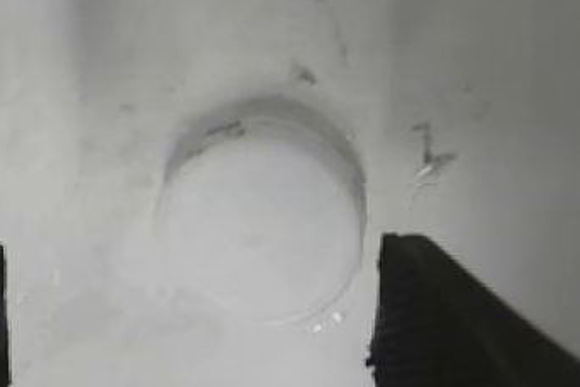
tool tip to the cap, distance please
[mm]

35 mm

